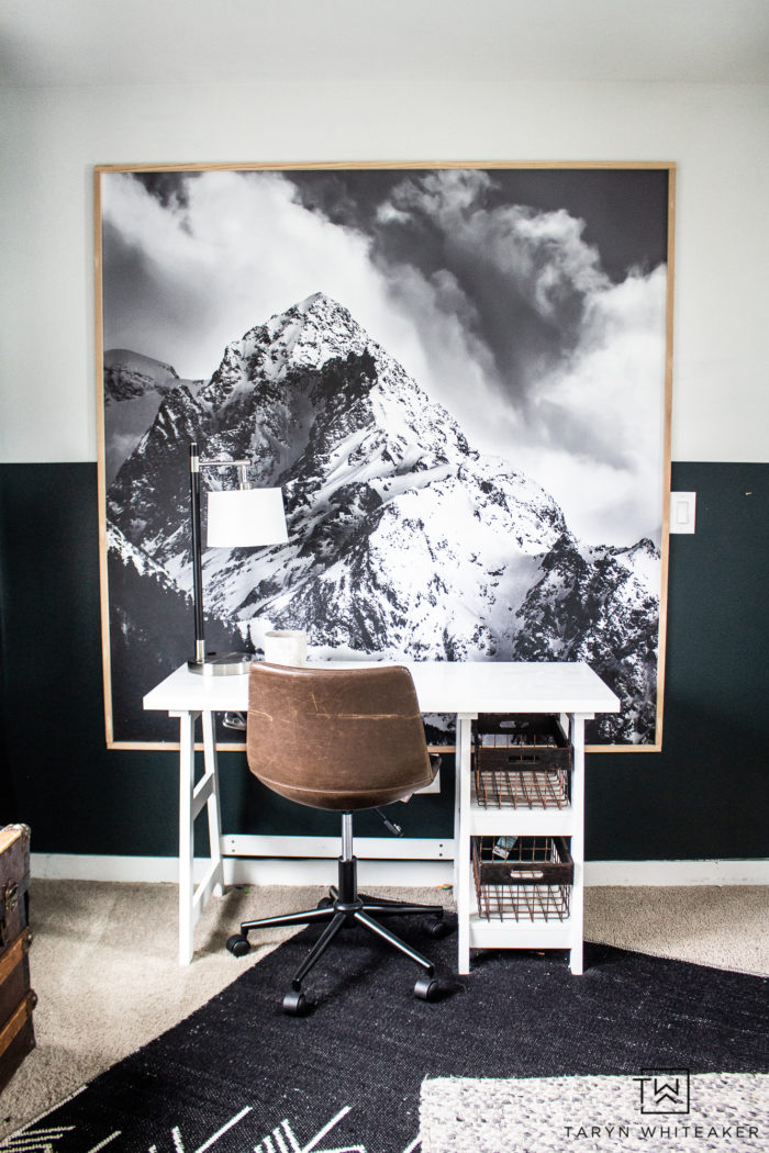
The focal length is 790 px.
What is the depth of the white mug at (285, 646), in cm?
236.1
